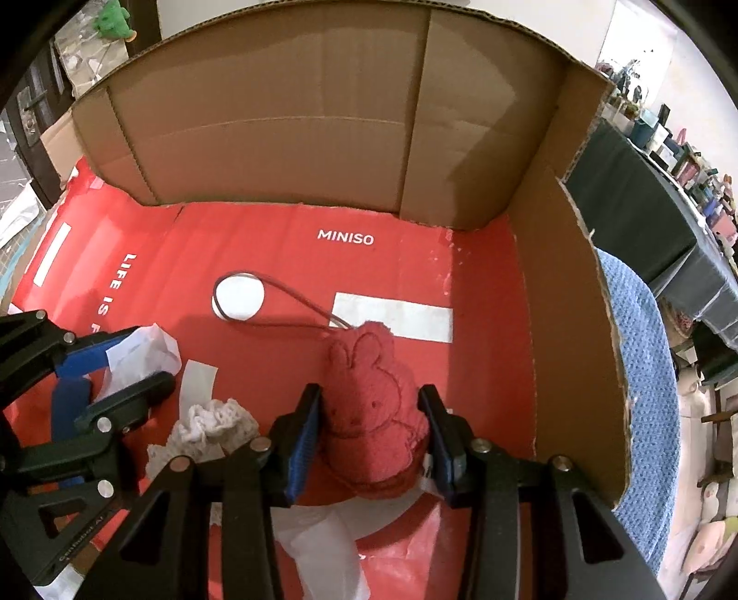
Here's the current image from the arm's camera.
<question>How far is the point at x=210, y=443 from me, looking through this camera? I need it in cm. Leave out the unit.</question>
<answer>8.2</answer>
<question>What's the distance from my viewpoint to the point at x=551, y=300? I need it in cm. Leave out the unit.</question>
<answer>10.3</answer>
<question>Depth-wise, which is further back, the point at x=360, y=148 or the point at x=305, y=263?</question>
<answer>point at x=305, y=263</answer>
<question>More than 7.1 cm between the camera and the point at x=395, y=267?</question>
<answer>yep</answer>
<question>So how far is the point at x=254, y=445 from the point at x=305, y=263? I need it in cm. Leave out the unit.</question>
<answer>11.1</answer>
